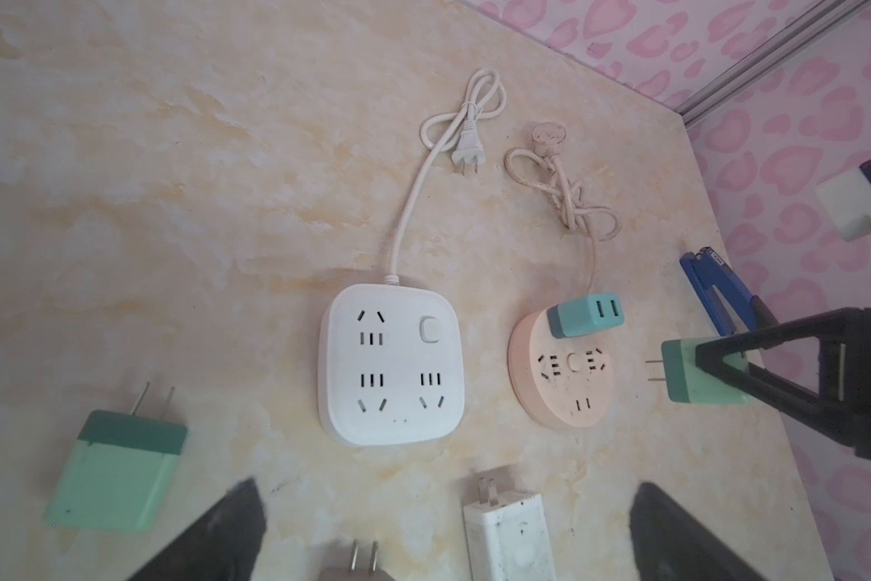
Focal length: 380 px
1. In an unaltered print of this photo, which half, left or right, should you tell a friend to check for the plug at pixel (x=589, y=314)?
right
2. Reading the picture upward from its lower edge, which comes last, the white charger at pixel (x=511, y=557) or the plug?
the plug
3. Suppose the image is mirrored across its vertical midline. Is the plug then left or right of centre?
left
